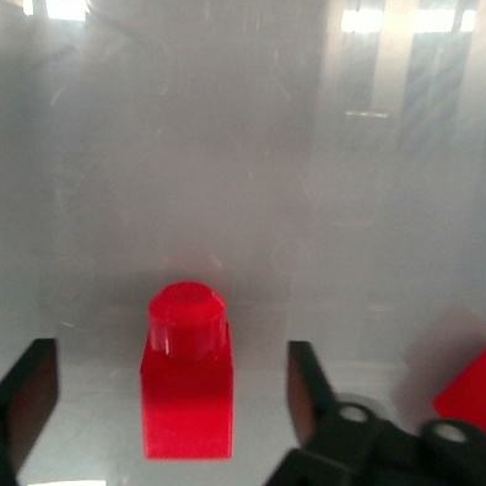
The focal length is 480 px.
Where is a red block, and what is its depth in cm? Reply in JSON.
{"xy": [188, 400], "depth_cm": 14.7}
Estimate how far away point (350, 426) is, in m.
0.104
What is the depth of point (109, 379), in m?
0.187
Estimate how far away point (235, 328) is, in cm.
17.9
